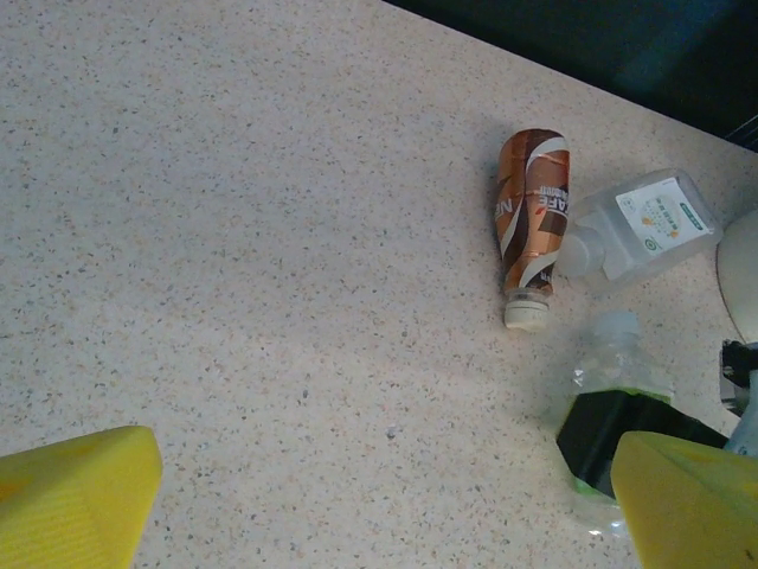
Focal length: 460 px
Which horizontal direction in the frame should the gripper slide to get away from the gold-and-red-labelled bottle?
Answer: left
Quick one: in the image, is the gold-and-red-labelled bottle right of the label or left of it?
Answer: left
Would the fingertips stop short of the gold-and-red-labelled bottle with the gripper advancing 15 centimetres?
Answer: yes
